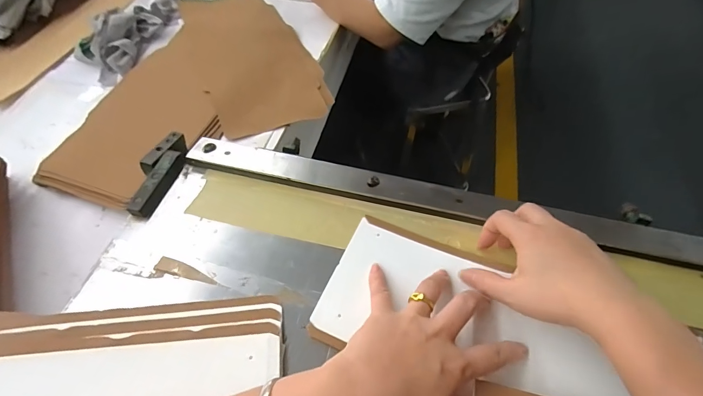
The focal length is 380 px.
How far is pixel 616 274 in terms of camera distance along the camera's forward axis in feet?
0.847

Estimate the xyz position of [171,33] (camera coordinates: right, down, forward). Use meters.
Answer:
(-0.357, -0.327, 0.750)

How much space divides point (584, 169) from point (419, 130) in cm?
104.8

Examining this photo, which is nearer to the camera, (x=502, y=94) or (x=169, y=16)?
(x=169, y=16)

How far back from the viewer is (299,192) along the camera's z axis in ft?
1.343

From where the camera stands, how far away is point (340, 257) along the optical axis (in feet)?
1.158

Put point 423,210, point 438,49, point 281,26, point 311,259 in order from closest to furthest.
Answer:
point 311,259 → point 423,210 → point 281,26 → point 438,49

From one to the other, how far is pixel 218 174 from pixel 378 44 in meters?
0.560

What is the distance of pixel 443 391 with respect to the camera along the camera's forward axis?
24.8cm

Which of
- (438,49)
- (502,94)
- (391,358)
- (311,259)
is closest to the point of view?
(391,358)

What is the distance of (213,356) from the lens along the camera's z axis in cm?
29.1

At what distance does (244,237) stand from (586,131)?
2125mm

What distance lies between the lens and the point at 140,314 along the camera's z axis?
0.316m

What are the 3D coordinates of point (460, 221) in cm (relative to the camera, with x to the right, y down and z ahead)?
(11.0, 2.3, 38.0)

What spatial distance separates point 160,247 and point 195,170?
0.097m

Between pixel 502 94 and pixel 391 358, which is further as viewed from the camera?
pixel 502 94

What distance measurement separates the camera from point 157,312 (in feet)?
1.046

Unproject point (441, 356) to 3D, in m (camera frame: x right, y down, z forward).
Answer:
(0.061, 0.107, 0.256)

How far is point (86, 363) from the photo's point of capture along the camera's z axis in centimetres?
28.4

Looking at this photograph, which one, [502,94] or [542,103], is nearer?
[502,94]

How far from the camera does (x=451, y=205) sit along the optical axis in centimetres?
38.6

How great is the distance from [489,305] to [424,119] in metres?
1.319

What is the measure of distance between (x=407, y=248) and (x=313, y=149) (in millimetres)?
489
